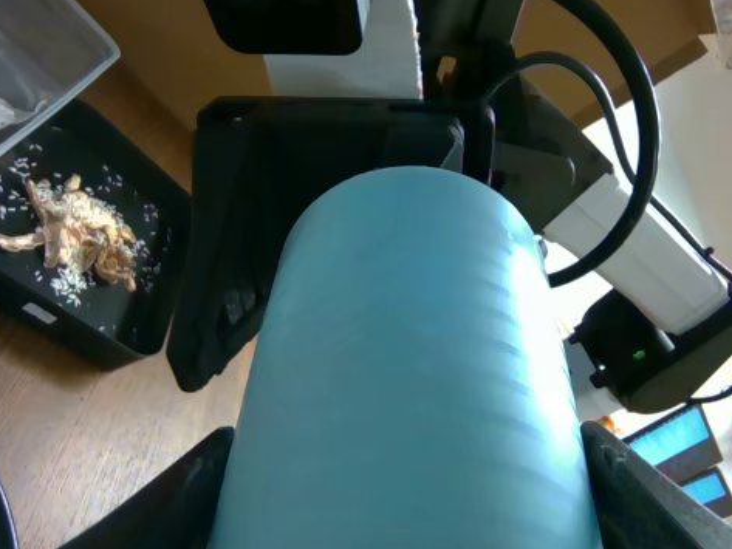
Relative to the camera, the surface at (245,435) sits at a depth of 3.2 inches.
The surface at (643,334) lies at roughly 15.0 inches from the camera.
A string stretched from the surface at (503,285) to the surface at (403,297) would measure 0.8 inches.
Along the camera's viewing axis, the surface at (595,121) is 34.2 inches out.
Judging by eye, the surface at (503,285) is 3.7 inches from the camera.
